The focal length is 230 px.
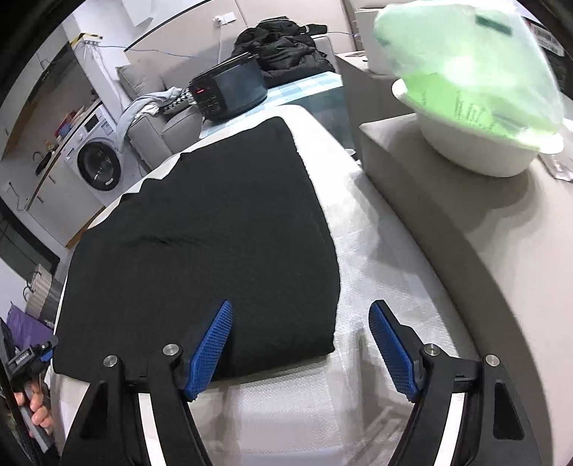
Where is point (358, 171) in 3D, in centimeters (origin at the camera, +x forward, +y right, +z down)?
(22.3, 7.4, -6.5)

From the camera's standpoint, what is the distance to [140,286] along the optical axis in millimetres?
201

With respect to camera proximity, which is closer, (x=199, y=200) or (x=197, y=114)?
(x=199, y=200)

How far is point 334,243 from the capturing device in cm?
17.4

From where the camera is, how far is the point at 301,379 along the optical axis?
122 millimetres

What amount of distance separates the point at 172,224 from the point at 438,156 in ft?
0.88

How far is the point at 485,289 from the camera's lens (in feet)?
0.27

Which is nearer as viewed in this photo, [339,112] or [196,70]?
[339,112]

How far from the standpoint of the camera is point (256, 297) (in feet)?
0.51

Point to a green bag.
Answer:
(475, 101)

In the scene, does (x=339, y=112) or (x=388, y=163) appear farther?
(x=339, y=112)

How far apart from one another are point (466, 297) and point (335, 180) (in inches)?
6.44

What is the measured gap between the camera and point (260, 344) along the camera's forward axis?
5.17 inches

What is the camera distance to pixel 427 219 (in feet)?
0.43

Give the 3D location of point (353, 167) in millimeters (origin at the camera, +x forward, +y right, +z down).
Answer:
(229, 70, -70)

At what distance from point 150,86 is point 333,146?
6.525ft

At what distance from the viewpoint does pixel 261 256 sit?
0.18 metres

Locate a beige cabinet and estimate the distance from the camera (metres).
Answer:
(456, 250), 0.104 metres

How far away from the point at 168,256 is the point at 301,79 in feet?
3.31
